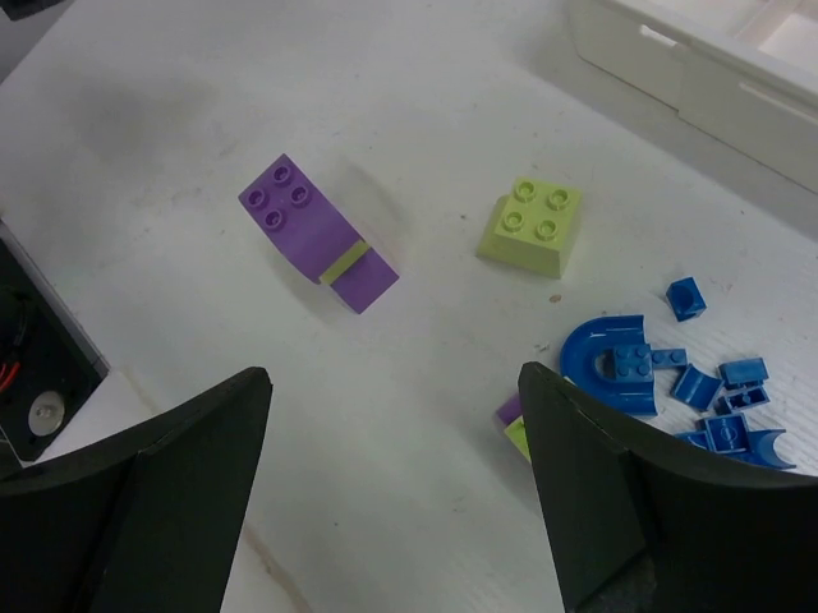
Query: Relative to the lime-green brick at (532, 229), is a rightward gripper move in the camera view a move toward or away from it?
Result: toward
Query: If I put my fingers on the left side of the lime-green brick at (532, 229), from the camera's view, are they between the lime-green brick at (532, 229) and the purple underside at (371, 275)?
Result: yes
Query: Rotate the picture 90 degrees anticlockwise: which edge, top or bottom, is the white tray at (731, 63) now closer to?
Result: top
